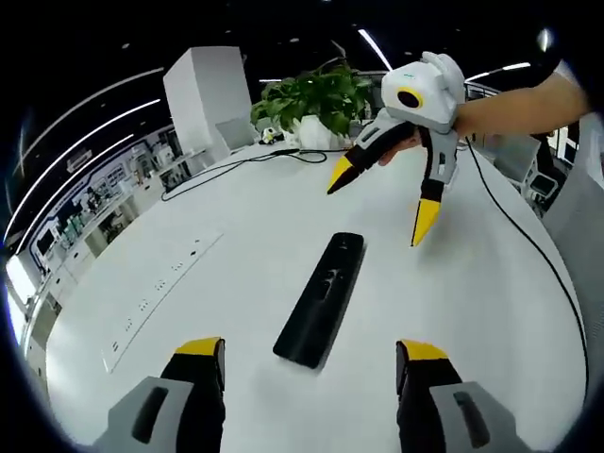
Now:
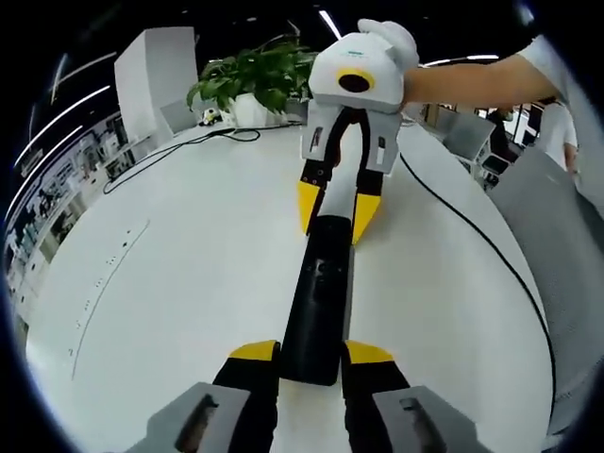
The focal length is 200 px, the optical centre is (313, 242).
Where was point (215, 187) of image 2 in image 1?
[292, 203]
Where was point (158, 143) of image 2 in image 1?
[215, 158]
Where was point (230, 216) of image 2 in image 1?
[314, 232]
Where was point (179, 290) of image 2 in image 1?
[265, 297]
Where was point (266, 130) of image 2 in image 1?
[332, 153]
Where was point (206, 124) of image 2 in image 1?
[266, 142]
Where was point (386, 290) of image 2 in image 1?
[461, 302]
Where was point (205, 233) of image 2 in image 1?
[289, 246]
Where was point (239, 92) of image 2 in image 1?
[304, 113]
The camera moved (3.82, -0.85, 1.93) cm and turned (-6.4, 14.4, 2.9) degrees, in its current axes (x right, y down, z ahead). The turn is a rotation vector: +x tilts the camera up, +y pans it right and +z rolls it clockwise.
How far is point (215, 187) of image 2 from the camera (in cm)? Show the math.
In image 1: (292, 203)
Lens distortion: too large to triangulate
Depth by eye ≈ 29.0 cm
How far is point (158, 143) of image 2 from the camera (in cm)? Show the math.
In image 1: (215, 158)
Lens distortion: too large to triangulate
Depth by eye ≈ 180.6 cm
